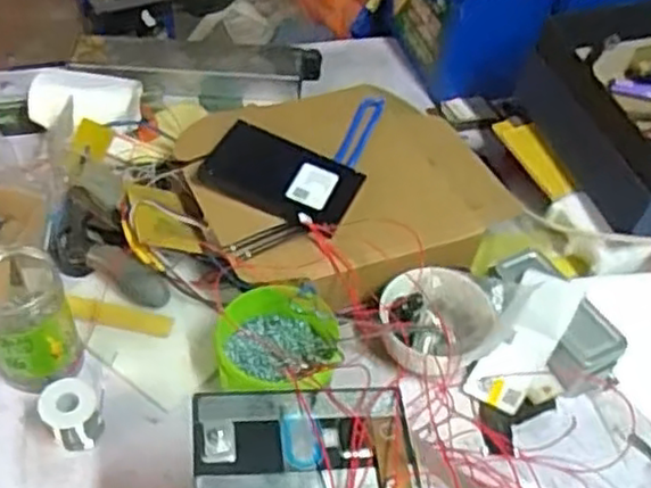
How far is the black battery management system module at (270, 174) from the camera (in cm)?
85.2
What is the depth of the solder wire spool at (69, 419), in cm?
76.3
